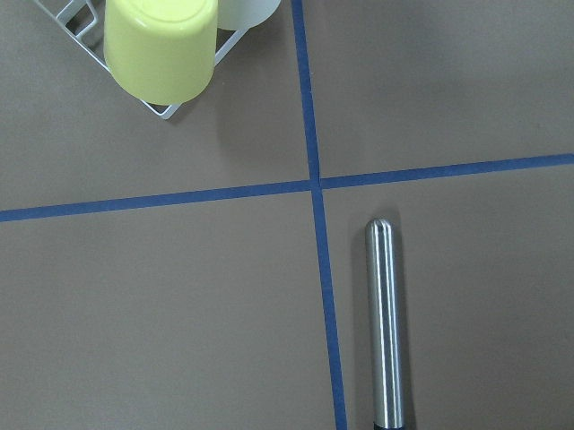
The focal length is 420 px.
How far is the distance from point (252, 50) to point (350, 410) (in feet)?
1.097

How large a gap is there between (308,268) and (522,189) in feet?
0.670

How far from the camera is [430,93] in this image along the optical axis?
377 mm

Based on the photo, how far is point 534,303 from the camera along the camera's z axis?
0.370m

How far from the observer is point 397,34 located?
0.379 meters

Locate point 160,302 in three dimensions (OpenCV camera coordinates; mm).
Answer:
(-113, 76, 373)

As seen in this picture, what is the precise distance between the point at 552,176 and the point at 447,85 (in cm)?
12.6

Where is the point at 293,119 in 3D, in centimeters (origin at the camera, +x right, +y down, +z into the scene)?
(0.6, -8.9, 37.7)

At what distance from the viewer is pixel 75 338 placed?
37.2 cm

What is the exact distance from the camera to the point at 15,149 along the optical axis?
0.377m

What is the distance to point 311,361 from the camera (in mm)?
370

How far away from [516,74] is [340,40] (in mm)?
162

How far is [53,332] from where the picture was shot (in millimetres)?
372

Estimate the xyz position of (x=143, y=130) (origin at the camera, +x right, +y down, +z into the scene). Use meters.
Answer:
(-0.131, -0.079, 0.378)

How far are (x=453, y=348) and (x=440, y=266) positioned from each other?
74 millimetres

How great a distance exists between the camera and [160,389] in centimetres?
37.0

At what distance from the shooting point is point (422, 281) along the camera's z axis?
372mm

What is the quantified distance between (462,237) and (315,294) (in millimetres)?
141
